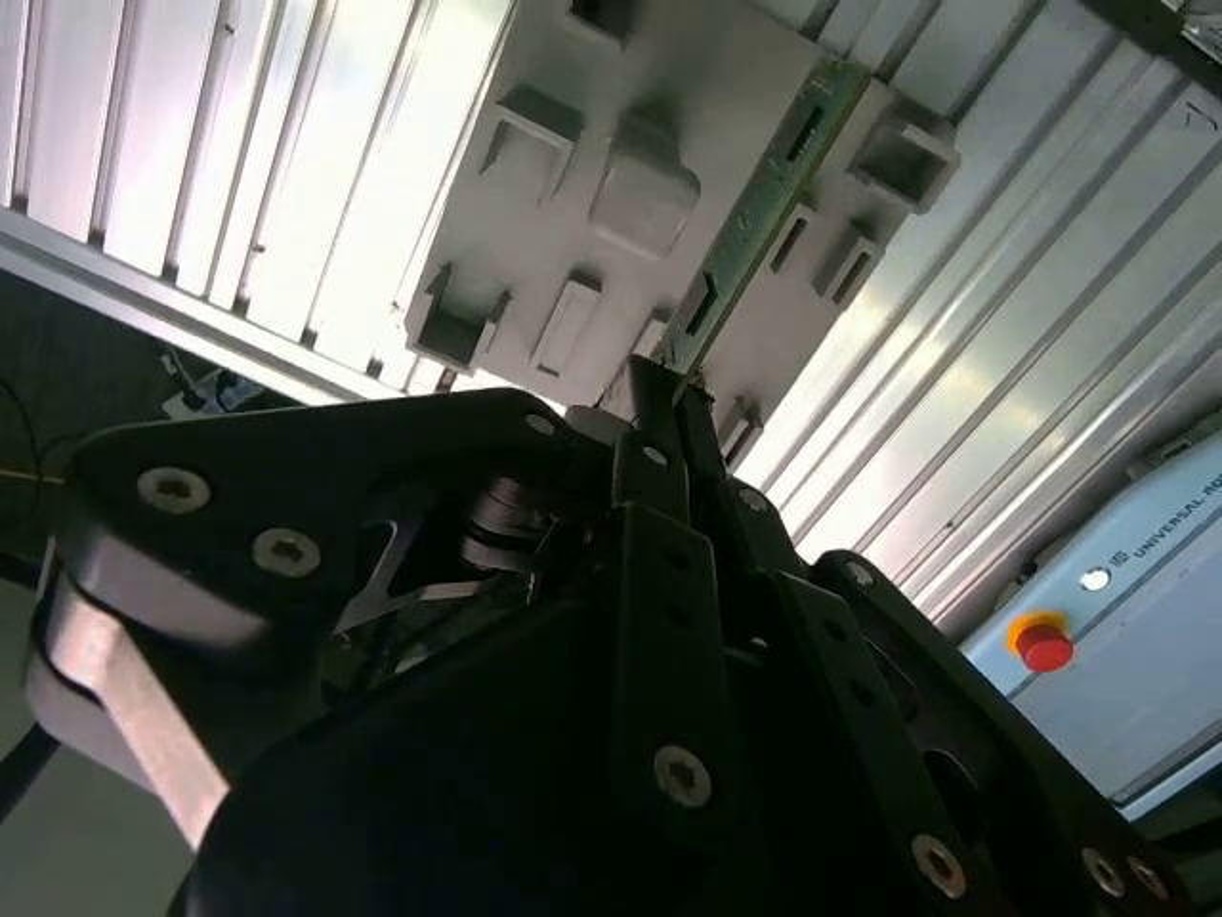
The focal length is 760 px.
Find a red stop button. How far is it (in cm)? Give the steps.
Location: (1041, 644)
Edges: (1030, 627), (1059, 667)
Apparent size = √((1059 − 1030)² + (667 − 627)²) = 49 px
True size ≈ 2.9 cm
Depth = focal length × true size ÷ apparent size = 760 × 2.9 ÷ 49 = 45.0 cm
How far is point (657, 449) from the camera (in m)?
0.123
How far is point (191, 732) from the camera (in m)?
0.064
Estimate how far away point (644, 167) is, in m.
0.233
